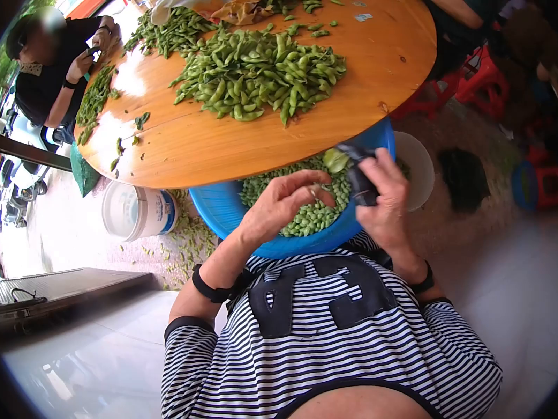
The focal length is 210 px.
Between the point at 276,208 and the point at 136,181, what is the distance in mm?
290

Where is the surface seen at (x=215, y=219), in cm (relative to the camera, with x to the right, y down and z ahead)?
(-12.4, 1.9, 40.4)

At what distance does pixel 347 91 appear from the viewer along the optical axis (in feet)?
1.007

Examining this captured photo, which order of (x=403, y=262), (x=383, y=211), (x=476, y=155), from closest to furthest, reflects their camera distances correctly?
1. (x=383, y=211)
2. (x=403, y=262)
3. (x=476, y=155)

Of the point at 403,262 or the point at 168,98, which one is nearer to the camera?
the point at 403,262

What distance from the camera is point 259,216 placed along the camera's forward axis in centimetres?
26.7

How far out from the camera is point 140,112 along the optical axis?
351 millimetres

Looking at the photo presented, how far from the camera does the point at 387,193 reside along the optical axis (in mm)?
217

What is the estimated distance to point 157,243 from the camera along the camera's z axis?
1093 millimetres

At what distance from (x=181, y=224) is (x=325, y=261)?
3.256 feet

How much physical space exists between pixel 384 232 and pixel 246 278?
267mm

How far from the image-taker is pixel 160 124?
339 mm

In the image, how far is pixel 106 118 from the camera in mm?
365

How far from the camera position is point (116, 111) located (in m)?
0.359

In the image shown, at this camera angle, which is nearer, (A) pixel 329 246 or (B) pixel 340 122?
(B) pixel 340 122

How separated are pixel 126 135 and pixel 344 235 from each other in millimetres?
481

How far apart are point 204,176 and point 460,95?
5.055 ft

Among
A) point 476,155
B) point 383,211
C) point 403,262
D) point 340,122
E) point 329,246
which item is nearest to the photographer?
point 383,211

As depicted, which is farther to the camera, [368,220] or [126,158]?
[126,158]

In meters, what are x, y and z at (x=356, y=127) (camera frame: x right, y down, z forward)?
(0.122, -0.128, 0.303)

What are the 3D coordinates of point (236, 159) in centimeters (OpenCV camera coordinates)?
(-6.7, -7.9, 32.6)

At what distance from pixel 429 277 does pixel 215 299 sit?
35.4 cm

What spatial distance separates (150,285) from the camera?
1.061 meters
